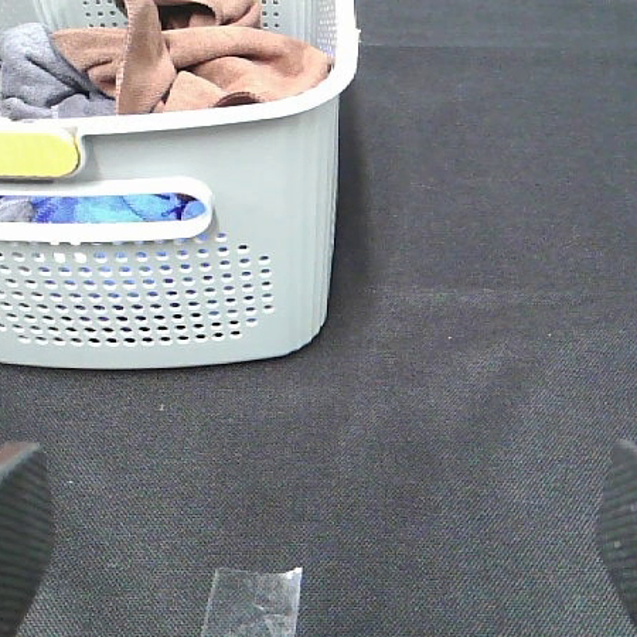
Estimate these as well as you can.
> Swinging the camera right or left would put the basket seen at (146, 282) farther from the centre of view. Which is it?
right
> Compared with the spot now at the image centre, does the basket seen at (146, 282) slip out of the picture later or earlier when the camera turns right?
earlier
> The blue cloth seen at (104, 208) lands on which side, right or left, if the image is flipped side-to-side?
right
